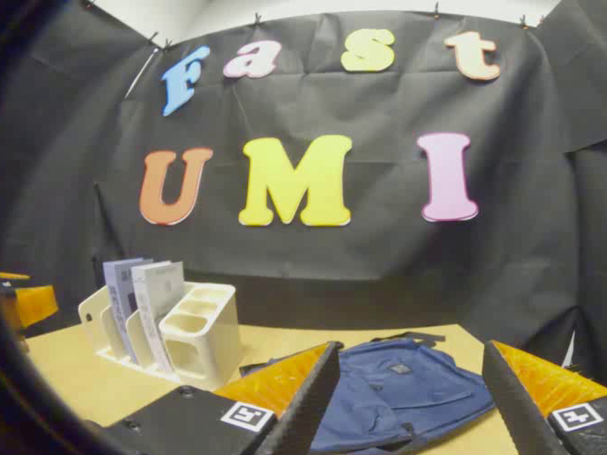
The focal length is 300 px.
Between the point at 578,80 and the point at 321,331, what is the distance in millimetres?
1278

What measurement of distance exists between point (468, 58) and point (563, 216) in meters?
0.757

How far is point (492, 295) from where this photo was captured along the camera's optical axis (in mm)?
763

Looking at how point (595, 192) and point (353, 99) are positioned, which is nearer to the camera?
point (595, 192)

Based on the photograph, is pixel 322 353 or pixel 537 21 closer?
pixel 322 353

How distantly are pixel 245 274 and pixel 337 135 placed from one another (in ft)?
1.944

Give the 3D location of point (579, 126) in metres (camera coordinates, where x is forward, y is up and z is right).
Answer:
(0.552, 0.380, 0.831)

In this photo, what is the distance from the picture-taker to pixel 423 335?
0.764 metres

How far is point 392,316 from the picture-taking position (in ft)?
2.805

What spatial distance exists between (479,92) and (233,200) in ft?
3.132

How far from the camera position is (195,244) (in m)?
0.987

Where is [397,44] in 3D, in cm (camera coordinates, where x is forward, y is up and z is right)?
(89.2, 81.6, 29.1)

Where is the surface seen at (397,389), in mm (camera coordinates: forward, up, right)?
(384, -297, 122)

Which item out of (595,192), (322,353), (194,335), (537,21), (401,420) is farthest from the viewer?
(537,21)

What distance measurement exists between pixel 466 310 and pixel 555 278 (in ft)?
1.080

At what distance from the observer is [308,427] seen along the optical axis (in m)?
0.088

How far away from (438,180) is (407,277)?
35.8 cm

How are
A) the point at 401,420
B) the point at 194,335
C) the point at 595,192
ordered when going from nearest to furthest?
the point at 401,420, the point at 194,335, the point at 595,192

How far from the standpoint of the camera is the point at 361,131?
35.85 inches

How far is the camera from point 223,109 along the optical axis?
102.6 centimetres

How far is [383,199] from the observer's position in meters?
0.865

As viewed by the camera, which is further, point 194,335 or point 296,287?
point 296,287

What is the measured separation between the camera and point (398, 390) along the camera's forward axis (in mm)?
381
